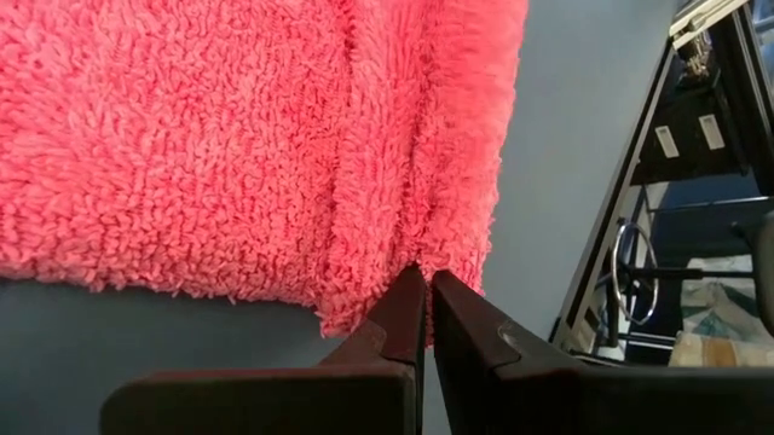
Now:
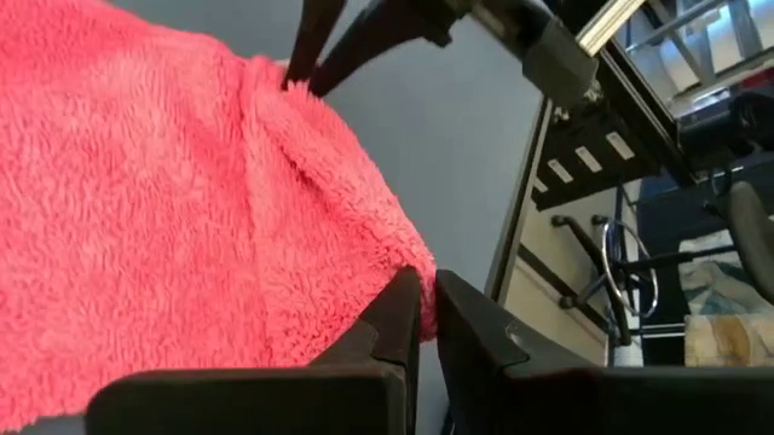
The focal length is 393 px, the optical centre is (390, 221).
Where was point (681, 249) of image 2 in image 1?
[690, 266]
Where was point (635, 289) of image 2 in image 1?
[634, 295]
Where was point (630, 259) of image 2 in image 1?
[637, 265]
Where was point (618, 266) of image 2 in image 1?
[624, 269]
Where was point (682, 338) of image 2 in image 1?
[669, 352]
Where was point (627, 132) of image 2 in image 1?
[727, 116]
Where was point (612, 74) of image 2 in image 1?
[737, 45]
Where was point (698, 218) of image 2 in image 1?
[717, 238]
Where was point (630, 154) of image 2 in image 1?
[720, 144]
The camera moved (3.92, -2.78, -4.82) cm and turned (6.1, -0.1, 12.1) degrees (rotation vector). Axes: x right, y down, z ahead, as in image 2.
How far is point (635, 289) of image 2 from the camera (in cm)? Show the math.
In image 1: (634, 295)
Lens distortion: small
Without the rotation = (634, 295) rotated by (-6.1, 0.1, -12.1) degrees = (654, 284)
Parallax in x = 654 - 635 = 19 px
Pixels from centre = 654 - 390 = 264 px
Depth = (focal length × move right - pixels from centre × move ahead) / parallax = (393 × 3.92 - 264 × (-4.82)) / 19 = (1540.56 - (-1272.48)) / 19 = 2813.04 / 19 = 148.1 cm
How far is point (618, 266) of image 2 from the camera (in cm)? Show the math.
In image 1: (624, 269)
Lens distortion: small
Without the rotation = (624, 269) rotated by (-6.1, 0.1, -12.1) degrees = (637, 261)
Parallax in x = 637 - 618 = 19 px
Pixels from centre = 637 - 390 = 247 px
Depth = (focal length × move right - pixels from centre × move ahead) / parallax = (393 × 3.92 - 247 × (-4.82)) / 19 = (1540.56 - (-1190.54)) / 19 = 2731.1 / 19 = 143.7 cm
